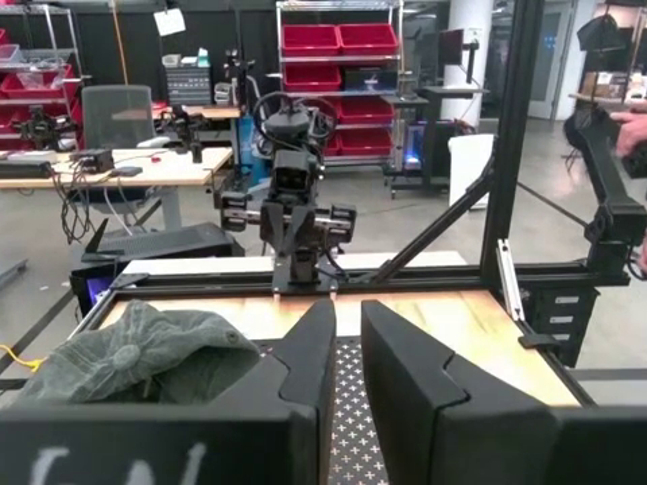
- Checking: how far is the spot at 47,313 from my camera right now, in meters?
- 2.367 m
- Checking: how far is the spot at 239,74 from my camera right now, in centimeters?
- 426.0 cm
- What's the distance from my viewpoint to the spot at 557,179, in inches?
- 171.7 in
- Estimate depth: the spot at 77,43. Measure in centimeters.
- 416.2 cm
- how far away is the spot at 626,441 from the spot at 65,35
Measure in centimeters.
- 516.2 cm
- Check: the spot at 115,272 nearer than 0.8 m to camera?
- nope
